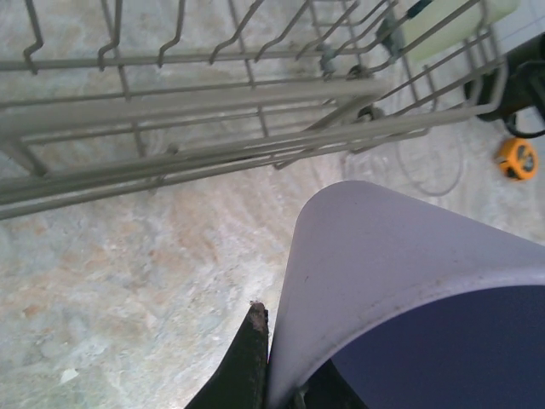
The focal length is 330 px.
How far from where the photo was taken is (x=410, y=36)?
31.7cm

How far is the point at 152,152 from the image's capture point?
29.2cm

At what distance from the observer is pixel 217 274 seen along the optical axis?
0.982 feet

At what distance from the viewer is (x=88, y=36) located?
285 millimetres

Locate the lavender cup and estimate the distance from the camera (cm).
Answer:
[401,256], 7.1 cm

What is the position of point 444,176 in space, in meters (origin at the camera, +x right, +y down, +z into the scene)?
(0.227, -0.038, 0.434)

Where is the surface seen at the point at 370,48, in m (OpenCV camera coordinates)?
(0.106, -0.170, 0.356)

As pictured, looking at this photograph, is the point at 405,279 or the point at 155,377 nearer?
the point at 405,279

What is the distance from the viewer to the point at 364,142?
38.0cm

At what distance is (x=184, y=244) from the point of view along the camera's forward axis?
29.2 centimetres

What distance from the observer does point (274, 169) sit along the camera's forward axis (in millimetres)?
337

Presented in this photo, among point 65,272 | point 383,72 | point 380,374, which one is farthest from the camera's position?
point 383,72

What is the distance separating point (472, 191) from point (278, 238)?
0.982 feet

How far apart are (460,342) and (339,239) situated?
0.218ft

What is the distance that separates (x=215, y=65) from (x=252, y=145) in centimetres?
20.7

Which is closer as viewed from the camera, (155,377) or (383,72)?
(155,377)

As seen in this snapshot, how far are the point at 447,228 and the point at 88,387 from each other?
28.0 centimetres

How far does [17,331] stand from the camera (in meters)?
0.24
